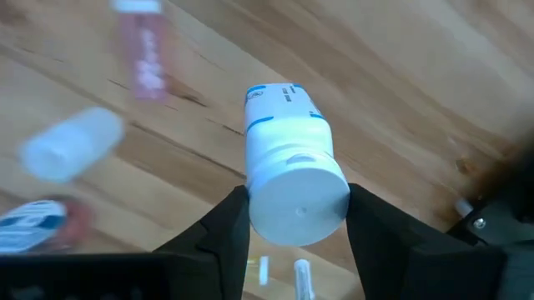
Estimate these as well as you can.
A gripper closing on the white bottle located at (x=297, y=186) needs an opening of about 0.04m.
